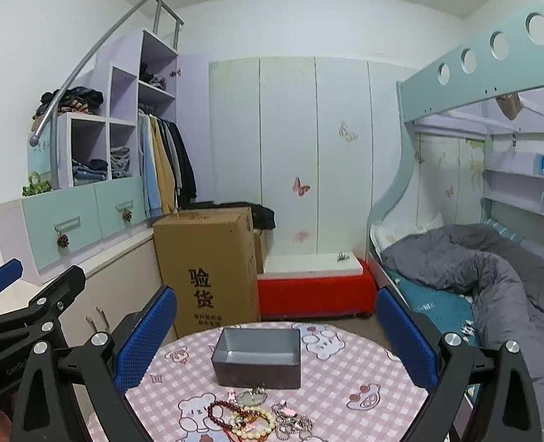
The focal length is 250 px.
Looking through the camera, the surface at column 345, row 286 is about 146.6 cm away.
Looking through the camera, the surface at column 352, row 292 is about 147.4 cm away.
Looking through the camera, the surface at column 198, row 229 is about 105.9 cm away.
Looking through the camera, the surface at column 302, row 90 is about 154.3 cm away.
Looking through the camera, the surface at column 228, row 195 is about 175.4 cm away.
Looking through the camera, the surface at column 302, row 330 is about 50.3 cm away.
